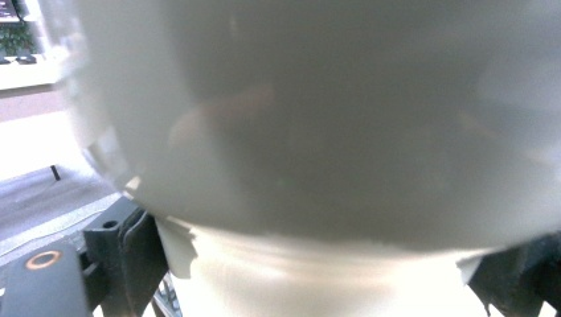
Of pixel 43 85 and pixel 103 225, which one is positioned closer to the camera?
pixel 103 225

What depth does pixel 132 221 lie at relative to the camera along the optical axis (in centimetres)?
7.3

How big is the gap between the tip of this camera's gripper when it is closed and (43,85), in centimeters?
154.8

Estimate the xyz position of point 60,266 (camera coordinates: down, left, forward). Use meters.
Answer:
(0.023, 0.047, 0.061)

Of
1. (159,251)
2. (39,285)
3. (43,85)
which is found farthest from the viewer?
(43,85)

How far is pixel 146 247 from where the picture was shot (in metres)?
0.075

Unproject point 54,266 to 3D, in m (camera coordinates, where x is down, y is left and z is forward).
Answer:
(0.023, 0.048, 0.061)

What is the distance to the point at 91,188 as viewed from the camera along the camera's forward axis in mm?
1806

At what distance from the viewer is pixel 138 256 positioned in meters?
0.072

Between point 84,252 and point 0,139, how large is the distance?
156.6 cm

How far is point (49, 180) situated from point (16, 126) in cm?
87.5

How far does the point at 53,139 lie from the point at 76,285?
161.2cm

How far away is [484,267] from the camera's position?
7.2 cm

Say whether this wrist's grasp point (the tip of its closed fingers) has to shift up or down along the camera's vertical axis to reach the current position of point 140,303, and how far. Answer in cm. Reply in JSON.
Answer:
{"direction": "down", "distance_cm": 3.0}

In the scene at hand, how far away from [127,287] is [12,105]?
1.550 meters

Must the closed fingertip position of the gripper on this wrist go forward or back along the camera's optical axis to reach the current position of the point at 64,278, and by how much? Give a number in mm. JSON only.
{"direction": "back", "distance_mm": 56}

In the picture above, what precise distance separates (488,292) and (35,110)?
162.2 centimetres

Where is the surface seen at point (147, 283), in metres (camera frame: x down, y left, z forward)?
(0.033, 0.035, 0.076)

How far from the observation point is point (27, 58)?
1.327 meters

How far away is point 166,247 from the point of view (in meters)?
0.082

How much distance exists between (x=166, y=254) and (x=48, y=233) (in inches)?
70.97

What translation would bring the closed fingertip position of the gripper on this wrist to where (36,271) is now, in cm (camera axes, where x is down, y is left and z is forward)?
(1.6, 6.0, -5.4)

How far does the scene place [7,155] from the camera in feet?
3.945

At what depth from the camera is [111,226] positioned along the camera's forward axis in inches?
2.77

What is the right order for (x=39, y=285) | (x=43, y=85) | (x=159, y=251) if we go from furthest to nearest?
(x=43, y=85) > (x=159, y=251) > (x=39, y=285)

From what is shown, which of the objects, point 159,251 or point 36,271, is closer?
point 36,271
